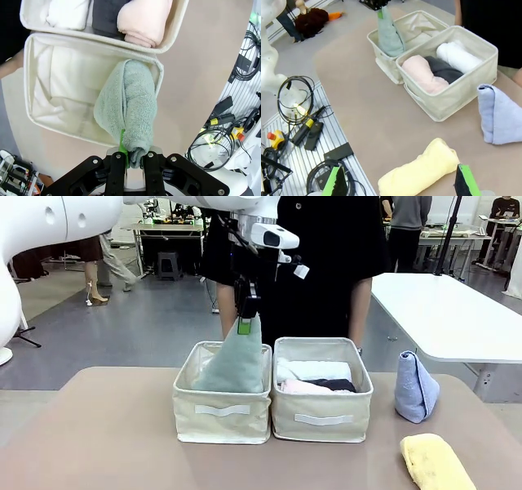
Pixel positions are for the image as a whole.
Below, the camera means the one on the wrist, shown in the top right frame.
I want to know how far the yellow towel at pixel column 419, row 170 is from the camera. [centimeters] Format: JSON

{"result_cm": 49.2}

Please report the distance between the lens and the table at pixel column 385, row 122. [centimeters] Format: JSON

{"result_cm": 69.9}

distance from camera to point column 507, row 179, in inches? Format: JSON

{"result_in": 18.3}

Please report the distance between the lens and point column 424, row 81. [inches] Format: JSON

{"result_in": 24.5}

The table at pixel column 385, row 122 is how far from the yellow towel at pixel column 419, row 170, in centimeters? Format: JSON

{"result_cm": 24.7}

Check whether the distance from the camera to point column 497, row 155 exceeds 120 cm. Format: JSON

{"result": false}

